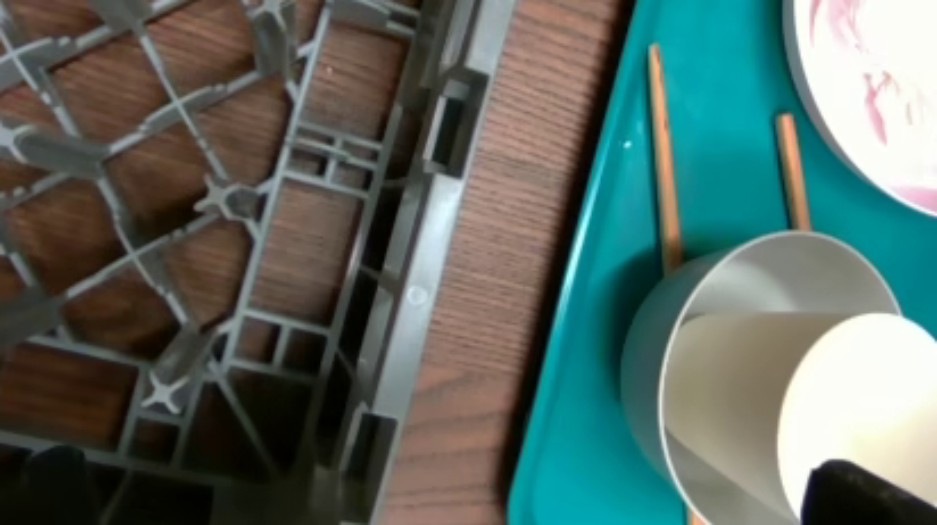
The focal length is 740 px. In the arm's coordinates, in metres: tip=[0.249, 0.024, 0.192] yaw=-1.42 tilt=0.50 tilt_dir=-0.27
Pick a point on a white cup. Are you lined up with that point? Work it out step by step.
White cup: pixel (872, 419)
Going straight down, the gripper lands at: (357, 343)
Error right in the picture ~ 0.162 m
Error up in the picture ~ -0.026 m
Picture right, in the arm's axes = (cos(yaw), sin(yaw)) = (cos(-1.42), sin(-1.42)) = (0.150, -0.989)
Picture up, in the arm's axes = (-sin(yaw), cos(yaw)) = (0.989, 0.150)
Move = error right * picture right + error up * picture up = 0.162 * (0.150, -0.989) + (-0.026) * (0.989, 0.150) = (-0.001, -0.164) m
New position = tip + move = (0.249, 0.024) + (-0.001, -0.164) = (0.248, -0.140) m
Distance to move = sqrt((-0.001)**2 + (-0.164)**2) = 0.164 m
Lined up (within 0.02 m)? 0.164 >= 0.02, so no
